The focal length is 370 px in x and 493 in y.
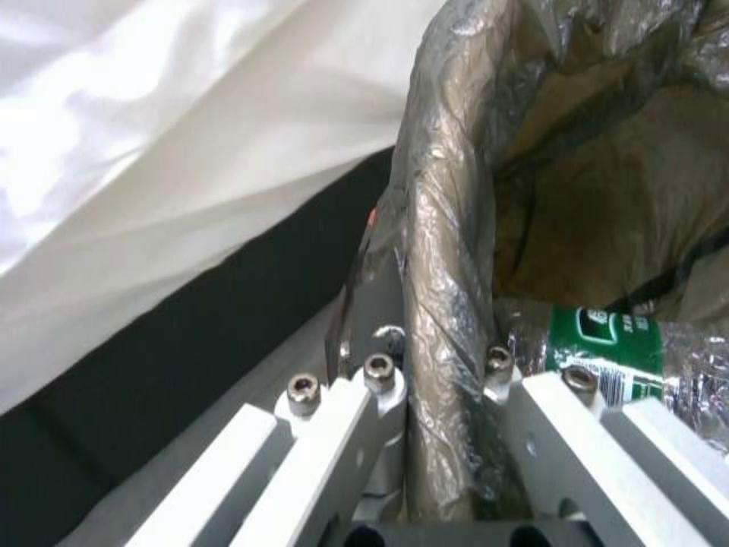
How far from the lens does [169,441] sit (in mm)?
399

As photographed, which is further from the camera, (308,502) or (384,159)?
(384,159)

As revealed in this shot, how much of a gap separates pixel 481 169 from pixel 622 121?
0.100 m

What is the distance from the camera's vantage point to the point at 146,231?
223 millimetres

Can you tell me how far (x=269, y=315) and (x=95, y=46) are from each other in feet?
0.929

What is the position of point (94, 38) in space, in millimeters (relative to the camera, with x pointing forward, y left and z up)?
(122, 90, 59)

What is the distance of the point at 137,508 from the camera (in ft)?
1.229

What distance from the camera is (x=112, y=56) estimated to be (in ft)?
0.418

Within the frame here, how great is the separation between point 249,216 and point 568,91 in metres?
0.207

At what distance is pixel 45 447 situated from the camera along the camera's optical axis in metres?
0.315

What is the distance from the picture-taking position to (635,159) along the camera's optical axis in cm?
17.6

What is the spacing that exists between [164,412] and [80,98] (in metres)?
0.315

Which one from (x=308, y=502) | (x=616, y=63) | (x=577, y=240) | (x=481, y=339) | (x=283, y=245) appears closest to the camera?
(x=308, y=502)

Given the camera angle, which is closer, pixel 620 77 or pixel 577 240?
pixel 620 77

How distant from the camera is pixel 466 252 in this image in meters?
0.103

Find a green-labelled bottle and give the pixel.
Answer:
(616, 350)

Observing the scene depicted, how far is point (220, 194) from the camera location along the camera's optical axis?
0.243m

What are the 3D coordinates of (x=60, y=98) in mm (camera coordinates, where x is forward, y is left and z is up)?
(119, 98, 43)
